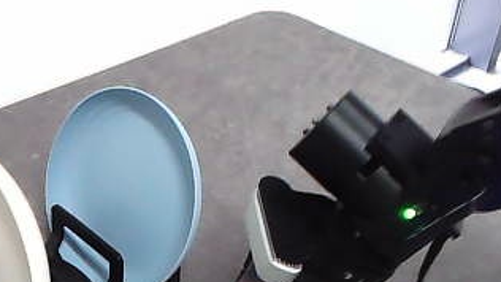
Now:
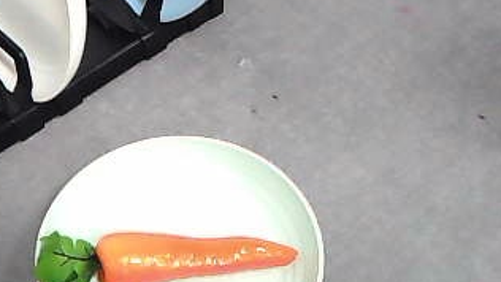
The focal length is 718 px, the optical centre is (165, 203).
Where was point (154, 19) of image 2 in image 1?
out of view
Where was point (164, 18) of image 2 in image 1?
out of view
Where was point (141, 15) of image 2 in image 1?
out of view
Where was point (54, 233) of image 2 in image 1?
out of view
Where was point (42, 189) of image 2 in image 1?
out of view
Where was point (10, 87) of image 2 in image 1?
out of view
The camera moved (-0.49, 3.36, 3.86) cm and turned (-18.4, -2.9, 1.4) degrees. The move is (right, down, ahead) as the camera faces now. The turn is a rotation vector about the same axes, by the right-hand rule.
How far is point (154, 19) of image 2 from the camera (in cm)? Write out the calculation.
Match in image 1: out of view, so can't triangulate
Estimated depth ≈ 62.4 cm
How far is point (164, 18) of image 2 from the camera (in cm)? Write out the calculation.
Match in image 1: out of view, so can't triangulate
Estimated depth ≈ 62.3 cm
